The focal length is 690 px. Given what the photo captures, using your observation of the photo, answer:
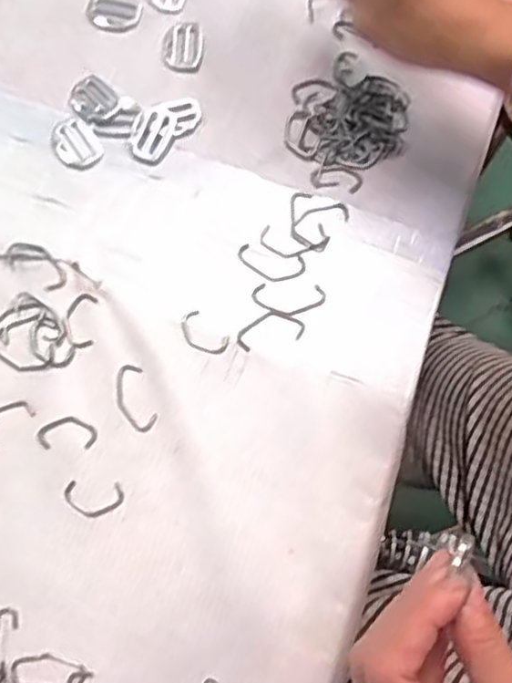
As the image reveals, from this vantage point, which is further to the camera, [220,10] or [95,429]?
[220,10]

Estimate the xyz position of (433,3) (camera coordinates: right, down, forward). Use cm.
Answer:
(8.7, -16.6, 34.3)

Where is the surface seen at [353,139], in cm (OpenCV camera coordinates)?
(6.1, -12.5, 43.5)

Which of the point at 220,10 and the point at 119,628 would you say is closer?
the point at 119,628

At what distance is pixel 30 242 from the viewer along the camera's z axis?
0.426 metres

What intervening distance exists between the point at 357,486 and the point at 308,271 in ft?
0.426

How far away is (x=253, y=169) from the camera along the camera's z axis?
17.10 inches

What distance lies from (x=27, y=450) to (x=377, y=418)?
198 millimetres

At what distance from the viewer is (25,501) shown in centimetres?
38.6

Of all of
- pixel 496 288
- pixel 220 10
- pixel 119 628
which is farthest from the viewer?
pixel 496 288

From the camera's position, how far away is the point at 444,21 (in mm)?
345

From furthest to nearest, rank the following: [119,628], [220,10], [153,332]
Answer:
1. [220,10]
2. [153,332]
3. [119,628]

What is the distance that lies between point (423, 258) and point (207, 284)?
0.132m

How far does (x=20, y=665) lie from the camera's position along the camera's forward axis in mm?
364

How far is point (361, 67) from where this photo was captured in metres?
0.444

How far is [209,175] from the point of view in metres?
0.434

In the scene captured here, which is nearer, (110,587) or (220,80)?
(110,587)

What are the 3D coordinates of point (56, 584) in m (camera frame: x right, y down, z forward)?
(-0.107, 0.131, 0.373)

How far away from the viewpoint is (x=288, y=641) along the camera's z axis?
362 millimetres

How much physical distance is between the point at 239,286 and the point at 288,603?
0.597 feet

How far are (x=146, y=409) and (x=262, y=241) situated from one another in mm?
122

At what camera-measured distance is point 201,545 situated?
1.225 feet

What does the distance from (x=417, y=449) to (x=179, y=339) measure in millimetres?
318
